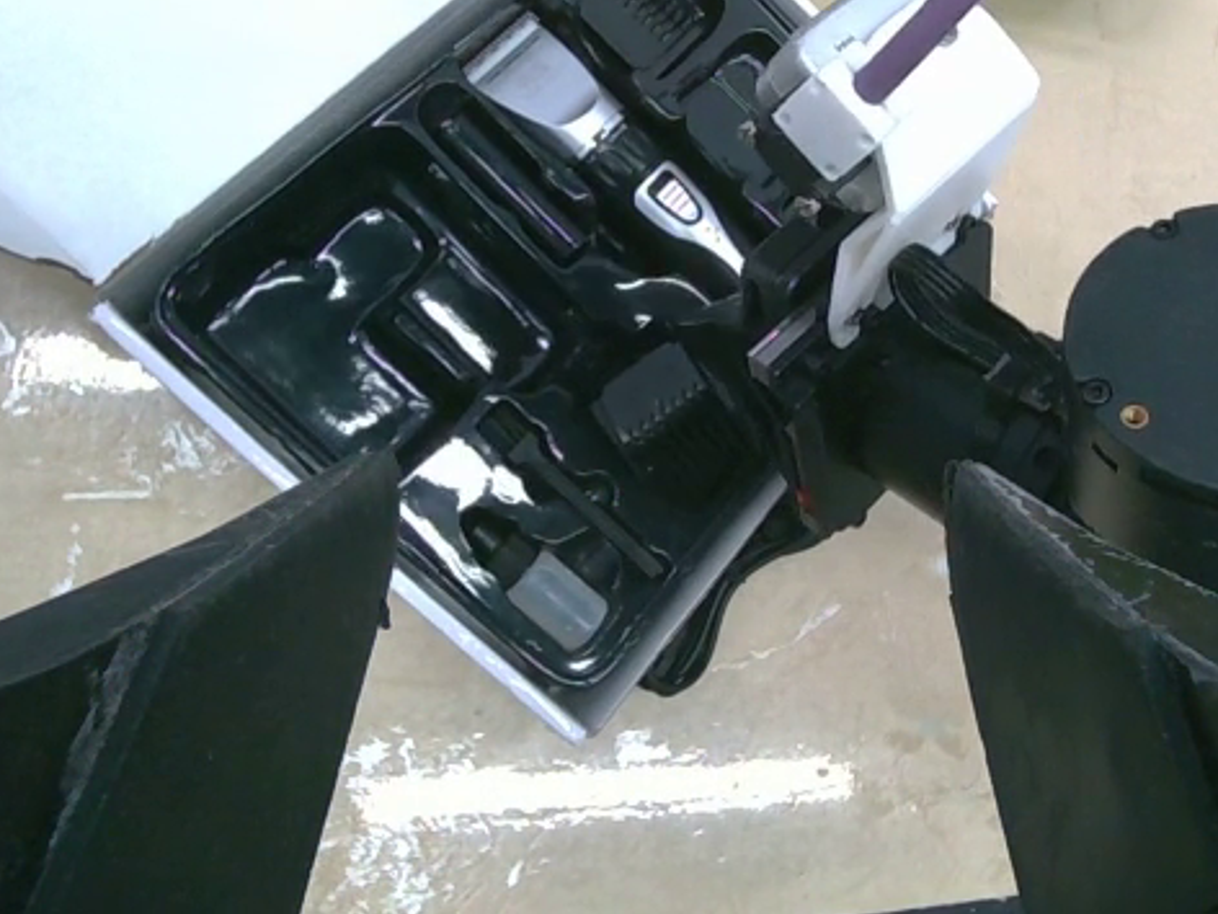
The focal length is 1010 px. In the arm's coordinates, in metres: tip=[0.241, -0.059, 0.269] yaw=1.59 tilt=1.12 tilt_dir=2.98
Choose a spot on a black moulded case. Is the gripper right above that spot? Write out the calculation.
Black moulded case: pixel (295, 313)
Where the gripper would land: (478, 520)
Error right in the image ~ -0.066 m
Error up in the image ~ 0.073 m
Image right, in the arm's axes = (cos(yaw), sin(yaw)) = (cos(1.59), sin(1.59)) = (-0.019, 1.000)
Image up, in the arm's axes = (-sin(yaw), cos(yaw)) = (-1.000, -0.019)
Move = error right * image right + error up * image up = -0.066 * (-0.019, 1.000) + 0.073 * (-1.000, -0.019) = (-0.072, -0.067) m
New position = tip + move = (0.241, -0.059) + (-0.072, -0.067) = (0.169, -0.126) m
Length of the move = sqrt((-0.072)**2 + (-0.067)**2) = 0.098 m
Lined up (within 0.02 m)? 0.098 >= 0.02, so no
